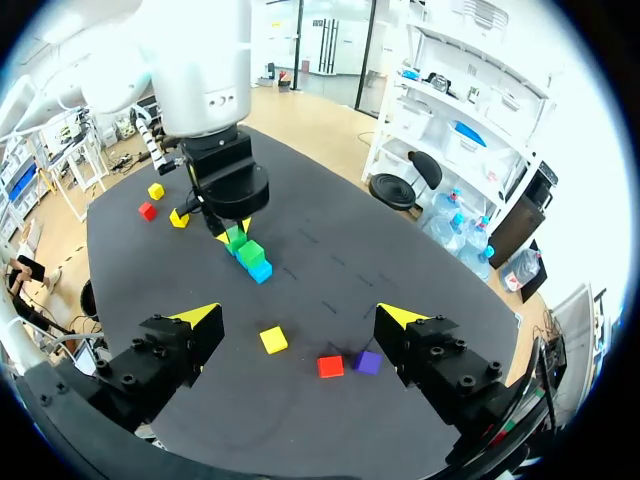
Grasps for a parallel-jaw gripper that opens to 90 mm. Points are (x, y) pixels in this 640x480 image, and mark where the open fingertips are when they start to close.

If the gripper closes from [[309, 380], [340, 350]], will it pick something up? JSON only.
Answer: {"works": true}

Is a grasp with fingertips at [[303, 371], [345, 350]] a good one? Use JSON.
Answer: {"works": true}

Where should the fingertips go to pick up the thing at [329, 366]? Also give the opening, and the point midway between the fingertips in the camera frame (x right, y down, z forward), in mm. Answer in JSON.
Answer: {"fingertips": [[309, 369], [346, 366]], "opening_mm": 54, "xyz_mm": [33, 197, 262]}

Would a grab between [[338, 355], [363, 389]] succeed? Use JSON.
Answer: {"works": false, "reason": "slips"}

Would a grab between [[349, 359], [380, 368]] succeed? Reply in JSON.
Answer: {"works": true}

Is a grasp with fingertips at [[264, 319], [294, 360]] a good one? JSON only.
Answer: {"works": true}

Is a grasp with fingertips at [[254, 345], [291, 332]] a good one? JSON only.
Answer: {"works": true}

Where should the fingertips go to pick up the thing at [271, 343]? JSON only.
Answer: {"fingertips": [[258, 348], [290, 335]]}

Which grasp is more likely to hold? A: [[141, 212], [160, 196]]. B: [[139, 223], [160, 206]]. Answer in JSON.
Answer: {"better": "B", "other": "slips"}

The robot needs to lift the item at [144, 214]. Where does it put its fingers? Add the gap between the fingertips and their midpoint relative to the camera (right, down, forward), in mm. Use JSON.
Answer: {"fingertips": [[139, 223], [158, 205]], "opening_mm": 69, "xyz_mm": [-382, -45, 411]}

